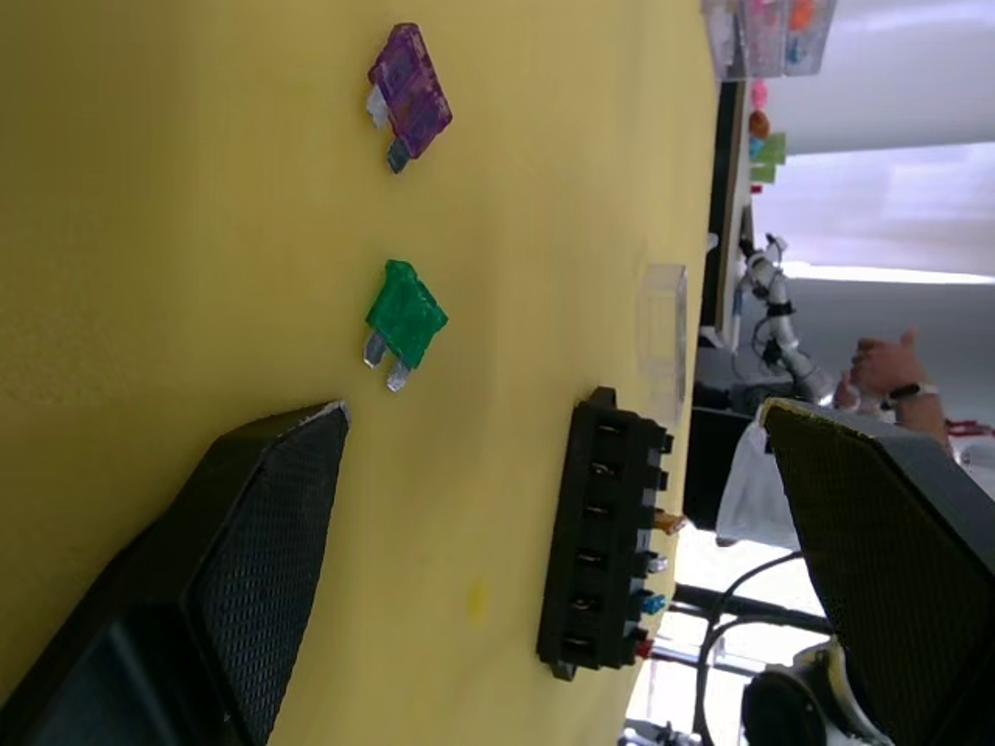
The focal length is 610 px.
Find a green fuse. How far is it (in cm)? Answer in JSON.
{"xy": [406, 317], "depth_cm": 11.5}
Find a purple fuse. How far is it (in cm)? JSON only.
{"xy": [406, 100], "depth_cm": 10.7}
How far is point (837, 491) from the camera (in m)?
0.08
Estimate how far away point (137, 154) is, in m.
0.07
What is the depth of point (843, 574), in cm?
7.7
